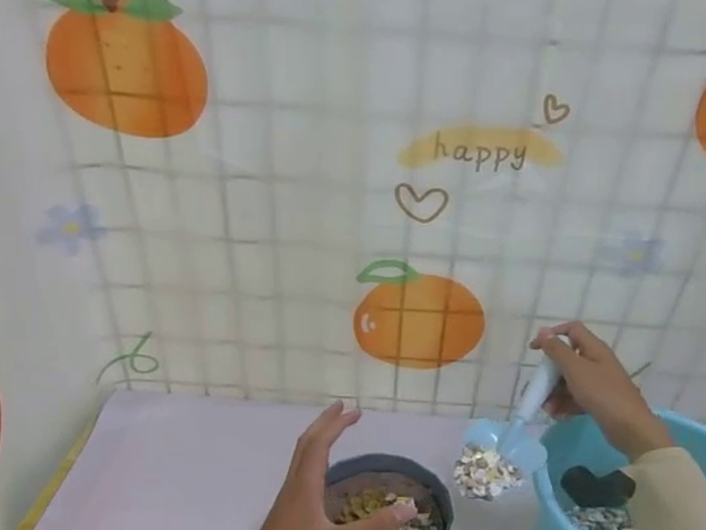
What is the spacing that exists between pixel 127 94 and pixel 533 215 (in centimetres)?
42.8

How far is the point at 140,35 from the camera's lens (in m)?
0.63

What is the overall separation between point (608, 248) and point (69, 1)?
58.4 cm

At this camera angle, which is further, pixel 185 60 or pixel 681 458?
pixel 185 60

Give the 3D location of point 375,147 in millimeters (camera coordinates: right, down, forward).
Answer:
(24, -129, 645)

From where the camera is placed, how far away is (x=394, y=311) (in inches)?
30.34

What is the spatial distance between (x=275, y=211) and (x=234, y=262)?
9.9 cm

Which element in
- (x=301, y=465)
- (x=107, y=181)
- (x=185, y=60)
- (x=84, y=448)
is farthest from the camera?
(x=84, y=448)

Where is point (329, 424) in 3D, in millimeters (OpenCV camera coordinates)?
(-18, 147, 544)

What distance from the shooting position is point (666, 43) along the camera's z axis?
54.4cm

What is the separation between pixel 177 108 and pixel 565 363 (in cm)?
45.3

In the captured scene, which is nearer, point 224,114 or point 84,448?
point 224,114

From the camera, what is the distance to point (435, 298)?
74.9cm

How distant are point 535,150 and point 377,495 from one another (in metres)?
0.40

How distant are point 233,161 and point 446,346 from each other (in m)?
0.35

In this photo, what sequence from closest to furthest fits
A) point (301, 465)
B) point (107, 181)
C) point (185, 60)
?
point (301, 465) → point (185, 60) → point (107, 181)

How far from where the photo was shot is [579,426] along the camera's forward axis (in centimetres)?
62.3

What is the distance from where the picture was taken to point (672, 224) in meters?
0.65

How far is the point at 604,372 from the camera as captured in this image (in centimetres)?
52.9

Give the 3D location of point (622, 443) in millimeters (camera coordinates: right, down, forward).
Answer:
(215, 157, 500)

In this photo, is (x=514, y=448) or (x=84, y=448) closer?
(x=514, y=448)

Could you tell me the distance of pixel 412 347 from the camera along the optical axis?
31.59 inches

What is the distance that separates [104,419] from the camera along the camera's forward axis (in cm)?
87.8
